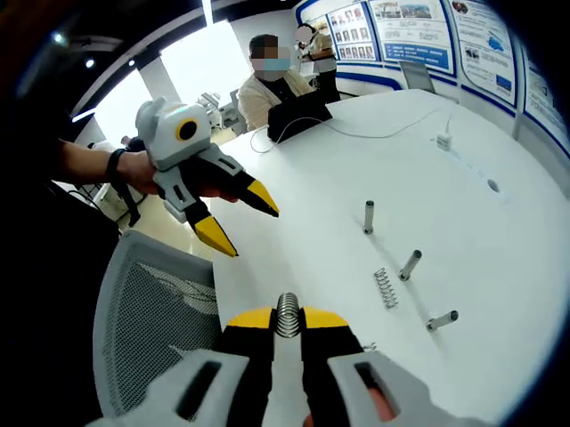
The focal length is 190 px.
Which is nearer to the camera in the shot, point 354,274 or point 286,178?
point 354,274

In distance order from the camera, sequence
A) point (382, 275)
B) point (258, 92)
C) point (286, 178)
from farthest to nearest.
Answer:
point (258, 92) → point (286, 178) → point (382, 275)

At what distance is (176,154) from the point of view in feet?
0.549

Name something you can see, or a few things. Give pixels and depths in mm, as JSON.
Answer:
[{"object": "small coiled steel spring", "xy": [285, 313], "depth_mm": 109}]

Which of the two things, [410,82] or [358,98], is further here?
[410,82]

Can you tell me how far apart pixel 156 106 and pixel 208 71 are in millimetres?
4254

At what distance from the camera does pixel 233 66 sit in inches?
111.34

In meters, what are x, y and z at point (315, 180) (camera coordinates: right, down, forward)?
(0.054, -0.081, 0.369)

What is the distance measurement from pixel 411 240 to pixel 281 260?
19.5 cm

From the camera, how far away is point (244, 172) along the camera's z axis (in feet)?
0.709

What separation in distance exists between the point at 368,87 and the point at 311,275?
3.265 m

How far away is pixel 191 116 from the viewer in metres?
0.150

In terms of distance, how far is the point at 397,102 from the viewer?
565 millimetres

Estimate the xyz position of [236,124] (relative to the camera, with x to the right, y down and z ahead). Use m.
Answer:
(-0.651, -1.194, 2.064)

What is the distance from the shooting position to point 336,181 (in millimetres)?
351

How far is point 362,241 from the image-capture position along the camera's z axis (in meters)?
0.253

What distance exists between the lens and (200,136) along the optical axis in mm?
178

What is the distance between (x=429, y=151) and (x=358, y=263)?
0.346 metres
